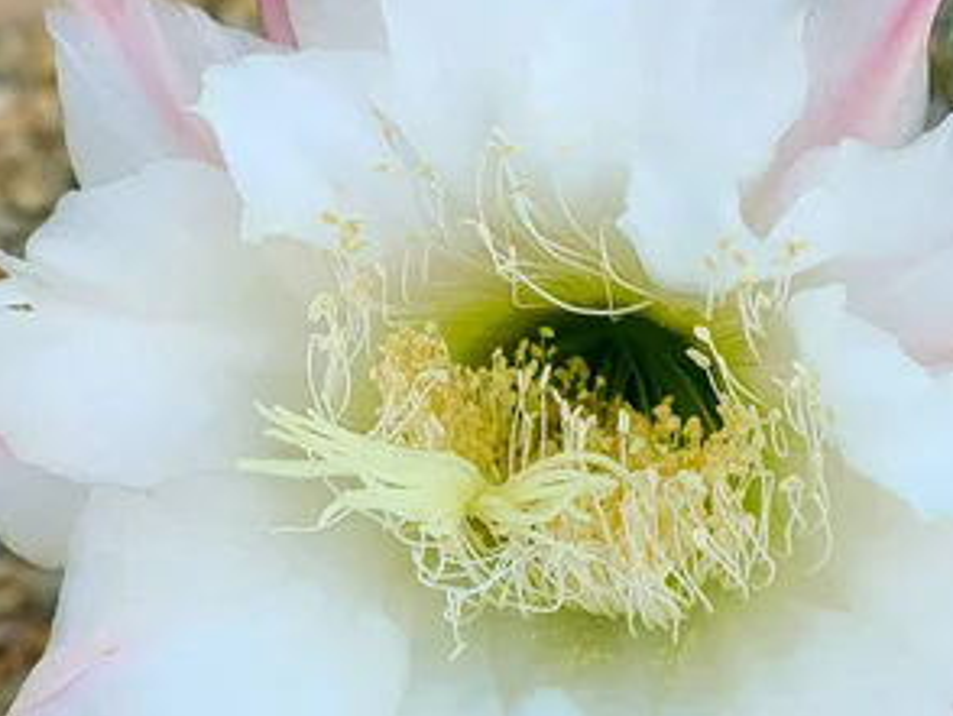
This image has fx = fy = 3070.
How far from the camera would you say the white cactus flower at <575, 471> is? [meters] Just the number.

0.372

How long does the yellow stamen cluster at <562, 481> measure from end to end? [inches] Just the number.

2.7

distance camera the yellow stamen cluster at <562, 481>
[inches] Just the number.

14.7

